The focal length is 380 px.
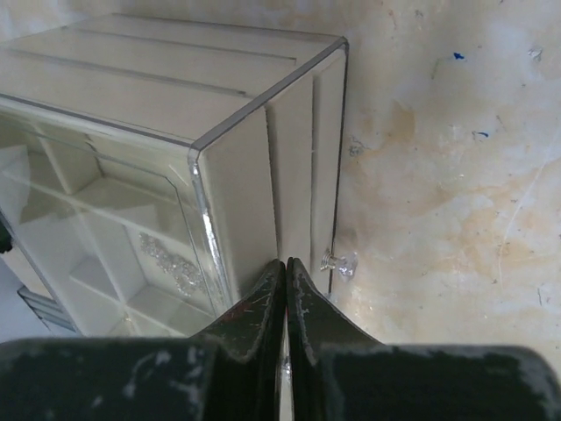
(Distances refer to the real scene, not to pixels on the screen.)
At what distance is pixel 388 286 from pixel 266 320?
0.17 m

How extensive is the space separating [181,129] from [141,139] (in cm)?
1.1

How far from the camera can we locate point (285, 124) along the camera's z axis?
12.7 cm

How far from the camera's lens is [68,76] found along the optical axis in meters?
0.14

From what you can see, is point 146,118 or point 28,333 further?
point 28,333

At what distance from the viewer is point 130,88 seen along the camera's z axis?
12.6cm

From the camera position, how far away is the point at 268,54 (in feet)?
0.48

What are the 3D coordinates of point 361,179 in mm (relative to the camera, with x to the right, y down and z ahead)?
(43, -16, 198)

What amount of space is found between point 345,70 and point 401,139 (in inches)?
1.60

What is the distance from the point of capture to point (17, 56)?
158 millimetres

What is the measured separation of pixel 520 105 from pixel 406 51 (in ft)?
0.16

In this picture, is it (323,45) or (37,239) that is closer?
(323,45)

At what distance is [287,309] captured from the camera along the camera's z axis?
0.322ft

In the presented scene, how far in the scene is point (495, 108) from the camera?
147mm

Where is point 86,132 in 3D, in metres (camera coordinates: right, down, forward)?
(-0.056, -0.023, 0.112)

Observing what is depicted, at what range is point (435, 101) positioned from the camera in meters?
0.16

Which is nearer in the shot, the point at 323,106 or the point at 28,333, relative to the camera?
the point at 323,106
